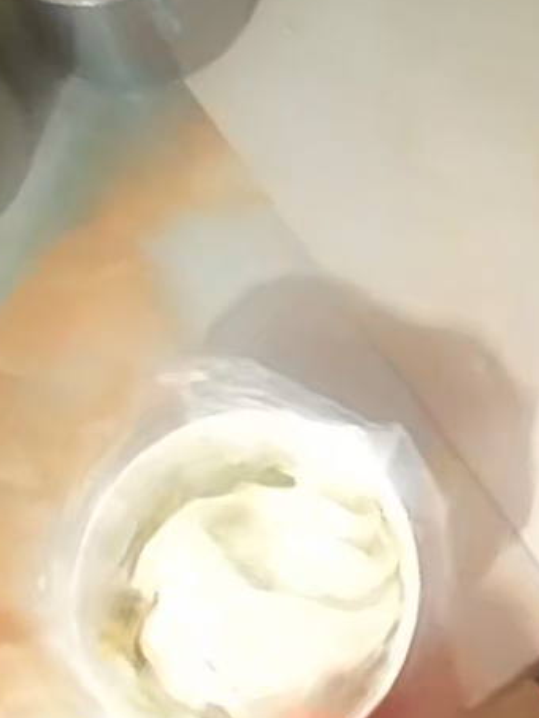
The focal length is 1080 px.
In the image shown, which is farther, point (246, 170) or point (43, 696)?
point (246, 170)

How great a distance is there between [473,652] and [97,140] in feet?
1.161

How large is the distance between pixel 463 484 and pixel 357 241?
0.151 metres

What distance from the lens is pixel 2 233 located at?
62.8 centimetres

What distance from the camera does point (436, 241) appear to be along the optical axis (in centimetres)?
62.0

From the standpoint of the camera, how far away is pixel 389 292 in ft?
1.999

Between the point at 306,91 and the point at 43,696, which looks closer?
the point at 43,696

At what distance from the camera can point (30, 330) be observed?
0.619m

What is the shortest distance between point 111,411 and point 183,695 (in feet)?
0.544

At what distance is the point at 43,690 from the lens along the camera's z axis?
1.873ft

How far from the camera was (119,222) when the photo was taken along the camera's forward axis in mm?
627

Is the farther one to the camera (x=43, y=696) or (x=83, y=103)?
(x=83, y=103)

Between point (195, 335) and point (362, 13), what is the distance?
23.2 centimetres

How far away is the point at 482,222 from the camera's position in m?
0.625

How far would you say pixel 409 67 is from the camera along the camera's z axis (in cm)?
66.4

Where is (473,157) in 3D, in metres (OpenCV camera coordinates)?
(0.124, -0.123, 0.644)

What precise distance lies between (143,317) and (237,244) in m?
0.067

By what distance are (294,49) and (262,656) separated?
1.188ft

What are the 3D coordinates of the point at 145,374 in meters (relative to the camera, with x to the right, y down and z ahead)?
(-0.067, 0.008, 0.607)

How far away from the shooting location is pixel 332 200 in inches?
24.83

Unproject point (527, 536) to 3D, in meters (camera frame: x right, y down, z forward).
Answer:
(0.135, 0.093, 0.563)
